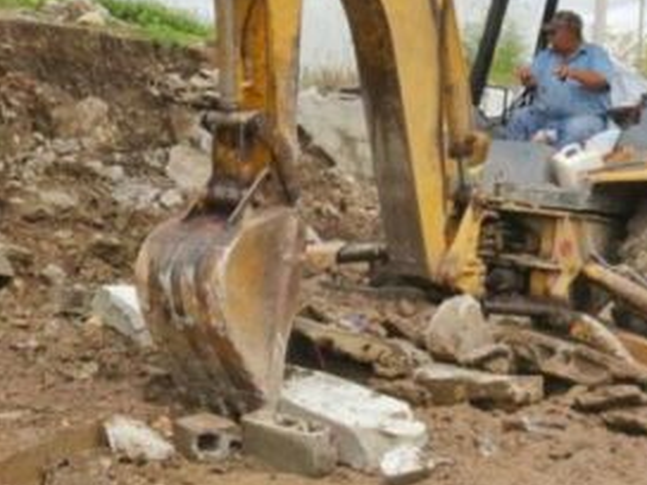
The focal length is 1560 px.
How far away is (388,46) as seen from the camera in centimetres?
654

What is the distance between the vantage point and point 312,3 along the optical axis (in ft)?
53.4

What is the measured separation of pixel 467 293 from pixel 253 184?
1.70 metres

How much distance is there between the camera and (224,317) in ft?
17.9

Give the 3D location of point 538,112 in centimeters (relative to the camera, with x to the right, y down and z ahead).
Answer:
(112, -68, 826)

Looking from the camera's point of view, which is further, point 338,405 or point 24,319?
point 24,319

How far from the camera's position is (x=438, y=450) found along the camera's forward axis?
593cm

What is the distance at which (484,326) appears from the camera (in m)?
6.76

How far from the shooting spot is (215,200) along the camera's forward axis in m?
5.76

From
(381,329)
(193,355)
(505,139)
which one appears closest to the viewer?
(193,355)

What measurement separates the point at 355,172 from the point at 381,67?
8085 millimetres

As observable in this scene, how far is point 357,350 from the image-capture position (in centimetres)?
646

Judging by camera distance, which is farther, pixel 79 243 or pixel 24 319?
pixel 79 243

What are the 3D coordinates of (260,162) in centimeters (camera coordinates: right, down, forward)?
(-24, -30, 581)

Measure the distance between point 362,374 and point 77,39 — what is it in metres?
6.62

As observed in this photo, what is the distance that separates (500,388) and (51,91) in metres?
6.19

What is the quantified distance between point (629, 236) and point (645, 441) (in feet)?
5.76

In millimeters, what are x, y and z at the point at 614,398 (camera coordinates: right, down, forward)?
(1201, 641, 6649)

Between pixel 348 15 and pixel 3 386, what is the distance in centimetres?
210

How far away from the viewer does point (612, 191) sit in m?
7.84

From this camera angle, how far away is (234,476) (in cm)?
548

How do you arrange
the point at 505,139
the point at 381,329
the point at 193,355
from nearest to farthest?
the point at 193,355, the point at 381,329, the point at 505,139

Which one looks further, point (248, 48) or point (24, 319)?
point (24, 319)
